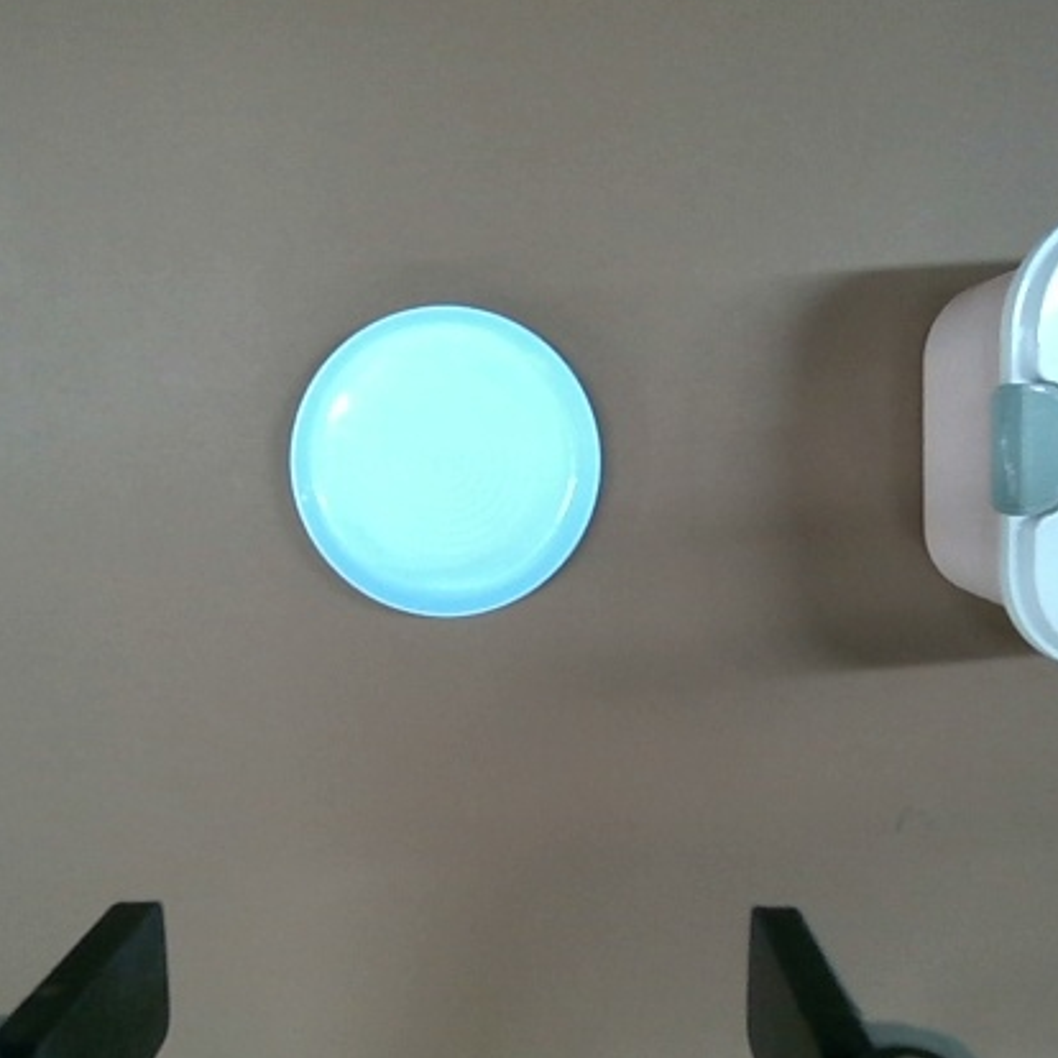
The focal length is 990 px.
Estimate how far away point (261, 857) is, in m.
0.639
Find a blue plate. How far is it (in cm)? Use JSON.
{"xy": [445, 451], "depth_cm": 60.7}
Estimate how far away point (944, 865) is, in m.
0.689
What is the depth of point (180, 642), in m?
0.614
